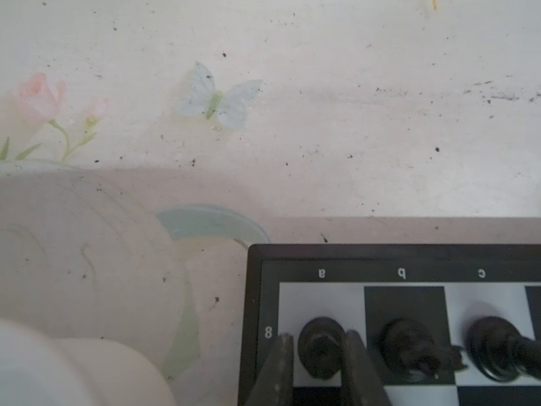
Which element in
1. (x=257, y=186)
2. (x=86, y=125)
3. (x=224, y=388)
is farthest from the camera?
(x=86, y=125)

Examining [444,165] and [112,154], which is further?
[112,154]

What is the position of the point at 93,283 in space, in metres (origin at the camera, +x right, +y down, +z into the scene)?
(-0.075, 0.031, 0.156)

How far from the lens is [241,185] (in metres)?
0.16

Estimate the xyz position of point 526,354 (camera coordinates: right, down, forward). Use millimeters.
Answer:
(76, 42, 87)

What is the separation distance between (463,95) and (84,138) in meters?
0.20

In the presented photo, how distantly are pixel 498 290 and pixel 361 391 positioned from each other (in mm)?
81

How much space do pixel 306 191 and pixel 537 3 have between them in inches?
7.20

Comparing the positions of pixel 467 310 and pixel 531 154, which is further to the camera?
pixel 531 154

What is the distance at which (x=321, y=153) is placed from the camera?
0.516ft

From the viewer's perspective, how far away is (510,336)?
0.10m

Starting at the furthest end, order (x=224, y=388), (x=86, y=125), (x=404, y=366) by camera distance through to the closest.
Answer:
(x=86, y=125), (x=224, y=388), (x=404, y=366)

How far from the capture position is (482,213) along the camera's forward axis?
0.14 metres

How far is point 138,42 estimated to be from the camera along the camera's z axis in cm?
19.0

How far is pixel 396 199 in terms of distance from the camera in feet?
0.48

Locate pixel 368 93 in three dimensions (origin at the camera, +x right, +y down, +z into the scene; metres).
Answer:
(0.054, -0.056, 0.162)

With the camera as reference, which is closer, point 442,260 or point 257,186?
point 442,260

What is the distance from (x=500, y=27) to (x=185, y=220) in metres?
0.20

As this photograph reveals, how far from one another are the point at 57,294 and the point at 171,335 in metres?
0.05

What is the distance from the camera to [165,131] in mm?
172

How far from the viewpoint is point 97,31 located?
195 mm

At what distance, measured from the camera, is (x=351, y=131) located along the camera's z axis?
0.16 metres

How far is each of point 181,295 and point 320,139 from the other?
0.306 feet
